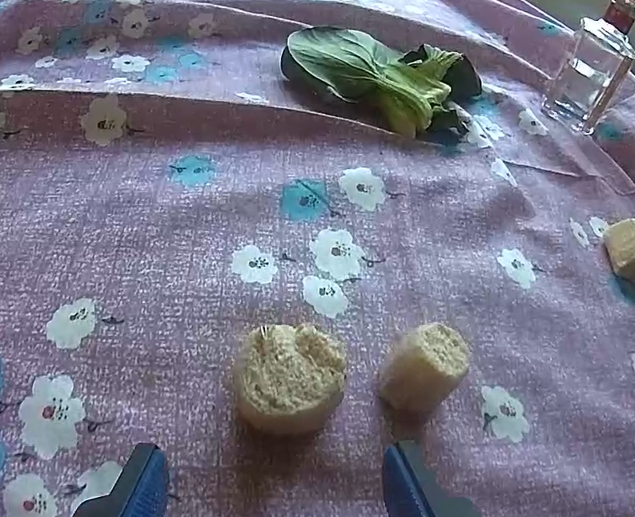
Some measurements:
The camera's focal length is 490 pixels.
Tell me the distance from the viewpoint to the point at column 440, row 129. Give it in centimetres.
About 28.2 centimetres
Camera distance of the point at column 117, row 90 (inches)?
About 9.0 inches
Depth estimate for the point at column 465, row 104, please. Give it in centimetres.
About 33.3 centimetres
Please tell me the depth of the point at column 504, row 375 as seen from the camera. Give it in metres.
About 0.183 metres
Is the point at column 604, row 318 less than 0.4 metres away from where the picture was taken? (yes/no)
Yes
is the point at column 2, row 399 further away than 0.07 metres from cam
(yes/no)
Yes
